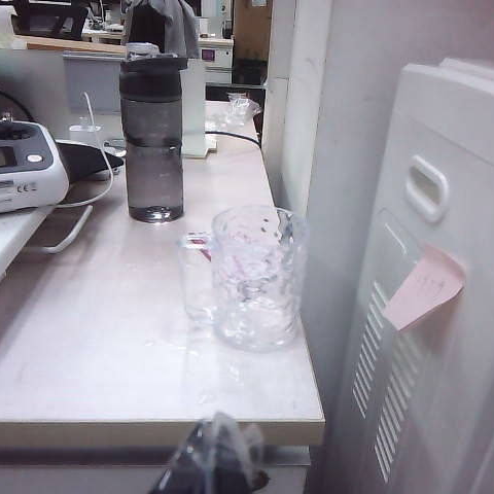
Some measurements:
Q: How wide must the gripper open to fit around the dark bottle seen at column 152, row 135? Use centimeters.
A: Just about 6.6cm.
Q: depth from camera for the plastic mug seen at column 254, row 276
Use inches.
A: Maybe 13.6in.
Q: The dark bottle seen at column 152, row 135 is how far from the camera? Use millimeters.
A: Its depth is about 549mm.
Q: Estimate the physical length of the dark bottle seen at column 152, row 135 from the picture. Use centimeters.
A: It's about 19.4cm long.
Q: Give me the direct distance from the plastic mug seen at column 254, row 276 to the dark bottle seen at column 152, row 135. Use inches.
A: 11.1in
